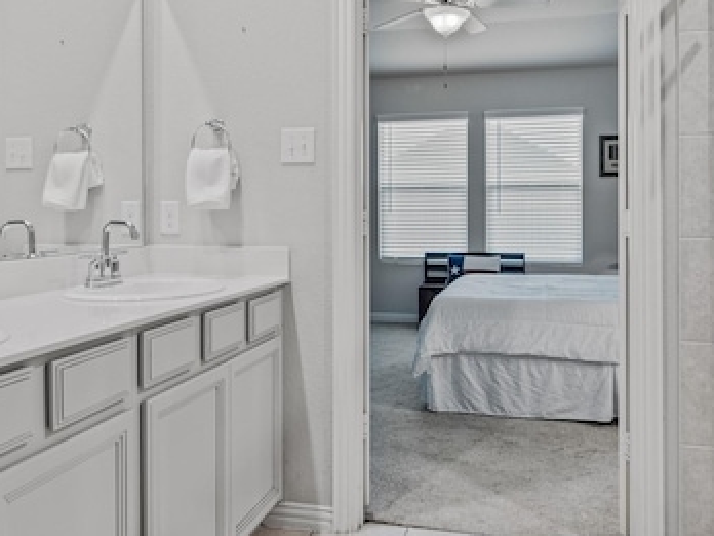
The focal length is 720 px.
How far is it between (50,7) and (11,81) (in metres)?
0.30

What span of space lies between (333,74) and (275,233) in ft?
1.87

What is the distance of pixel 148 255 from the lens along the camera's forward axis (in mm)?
2580

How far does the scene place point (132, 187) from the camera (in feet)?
8.12

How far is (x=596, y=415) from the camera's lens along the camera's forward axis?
12.4ft

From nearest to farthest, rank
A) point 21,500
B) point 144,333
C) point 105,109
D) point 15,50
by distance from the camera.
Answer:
point 21,500
point 144,333
point 15,50
point 105,109

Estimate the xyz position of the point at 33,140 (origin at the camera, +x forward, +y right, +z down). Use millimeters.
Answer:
(2055, -930, -368)

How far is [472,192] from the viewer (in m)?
6.94

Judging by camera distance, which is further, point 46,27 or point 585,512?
point 585,512

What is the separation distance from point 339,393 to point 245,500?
1.55 ft

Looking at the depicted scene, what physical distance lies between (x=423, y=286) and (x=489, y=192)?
1.11m

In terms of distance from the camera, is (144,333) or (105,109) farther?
(105,109)

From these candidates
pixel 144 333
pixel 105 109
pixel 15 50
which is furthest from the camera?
pixel 105 109

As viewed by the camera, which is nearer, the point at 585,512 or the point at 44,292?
the point at 44,292

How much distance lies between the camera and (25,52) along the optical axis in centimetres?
201

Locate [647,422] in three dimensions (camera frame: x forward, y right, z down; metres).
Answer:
(2.21, 0.87, 0.46)

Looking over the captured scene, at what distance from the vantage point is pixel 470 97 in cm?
689

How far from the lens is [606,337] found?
3.78 m

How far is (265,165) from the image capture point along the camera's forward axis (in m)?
2.47

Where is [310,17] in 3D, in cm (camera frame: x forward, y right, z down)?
(238, -16, -84)

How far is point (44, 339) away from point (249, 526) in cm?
112

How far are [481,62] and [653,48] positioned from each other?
451cm

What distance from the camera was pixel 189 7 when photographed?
249 centimetres
